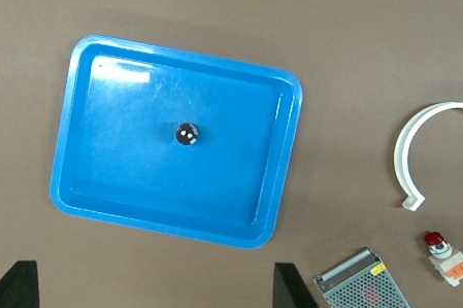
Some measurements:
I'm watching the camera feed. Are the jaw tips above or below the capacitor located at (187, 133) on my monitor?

below

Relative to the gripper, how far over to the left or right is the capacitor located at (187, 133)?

2 cm to the right

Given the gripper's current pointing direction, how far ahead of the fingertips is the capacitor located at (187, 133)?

39 cm

